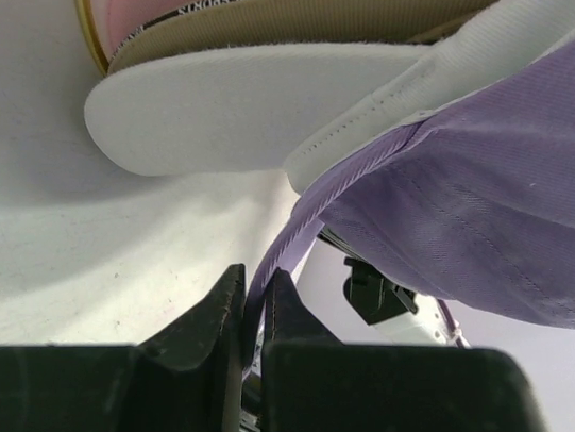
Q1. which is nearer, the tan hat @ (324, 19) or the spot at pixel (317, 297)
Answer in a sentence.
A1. Out of the tan hat @ (324, 19) and the spot at pixel (317, 297), closest to the camera is the tan hat @ (324, 19).

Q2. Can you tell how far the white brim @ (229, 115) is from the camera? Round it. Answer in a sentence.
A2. Measured from the camera, the white brim @ (229, 115) is 13 cm away.

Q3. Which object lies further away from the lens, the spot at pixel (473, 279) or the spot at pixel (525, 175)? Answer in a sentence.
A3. Between the spot at pixel (473, 279) and the spot at pixel (525, 175), the more distant from the lens is the spot at pixel (473, 279).

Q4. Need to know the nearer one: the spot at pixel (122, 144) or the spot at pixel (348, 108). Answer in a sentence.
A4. Comparing the spot at pixel (122, 144) and the spot at pixel (348, 108), the smaller distance from the camera belongs to the spot at pixel (348, 108).

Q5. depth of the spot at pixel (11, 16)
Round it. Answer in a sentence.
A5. Measured from the camera, the spot at pixel (11, 16) is 13 cm away.

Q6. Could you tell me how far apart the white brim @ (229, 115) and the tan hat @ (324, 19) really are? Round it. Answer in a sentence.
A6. The straight-line distance between the white brim @ (229, 115) and the tan hat @ (324, 19) is 4 cm.

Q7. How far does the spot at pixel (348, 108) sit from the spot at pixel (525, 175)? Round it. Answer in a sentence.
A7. From the spot at pixel (525, 175) to the spot at pixel (348, 108) it is 6 cm.

